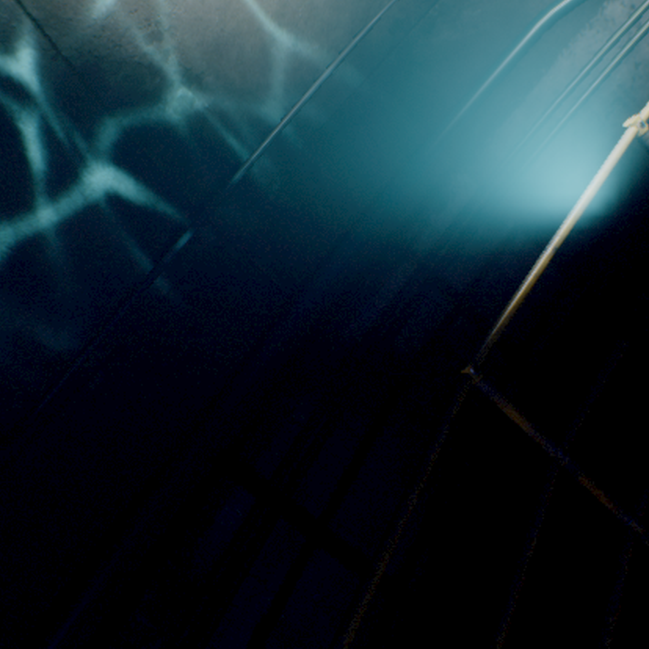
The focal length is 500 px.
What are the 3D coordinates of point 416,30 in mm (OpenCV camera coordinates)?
(606, -1944, 3155)

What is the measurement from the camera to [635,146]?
3.71 m

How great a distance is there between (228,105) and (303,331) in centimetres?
137

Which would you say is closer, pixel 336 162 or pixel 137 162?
pixel 137 162

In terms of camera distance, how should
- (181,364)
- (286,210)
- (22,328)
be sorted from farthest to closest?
(286,210) > (181,364) > (22,328)

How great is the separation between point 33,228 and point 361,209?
1.85 m

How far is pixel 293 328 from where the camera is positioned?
2907 mm

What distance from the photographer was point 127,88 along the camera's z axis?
2.33 m

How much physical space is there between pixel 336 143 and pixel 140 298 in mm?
1525

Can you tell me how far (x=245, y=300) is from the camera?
290cm

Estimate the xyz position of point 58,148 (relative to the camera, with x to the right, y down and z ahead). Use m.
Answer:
(-1.19, -0.80, 2.19)

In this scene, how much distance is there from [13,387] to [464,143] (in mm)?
3048

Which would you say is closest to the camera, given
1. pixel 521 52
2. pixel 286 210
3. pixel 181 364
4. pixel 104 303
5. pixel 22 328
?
pixel 22 328

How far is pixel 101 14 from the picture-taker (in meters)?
2.11

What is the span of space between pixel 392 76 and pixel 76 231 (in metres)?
2.19

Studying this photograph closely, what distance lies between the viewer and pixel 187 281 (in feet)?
8.91

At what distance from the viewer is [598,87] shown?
11.2 ft

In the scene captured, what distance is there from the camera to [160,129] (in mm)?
2510

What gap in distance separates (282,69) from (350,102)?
50 centimetres

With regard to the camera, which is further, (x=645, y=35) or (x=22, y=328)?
(x=645, y=35)

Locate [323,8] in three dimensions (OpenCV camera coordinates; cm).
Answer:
(0, -189, 284)

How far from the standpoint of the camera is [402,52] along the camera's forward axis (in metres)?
3.16
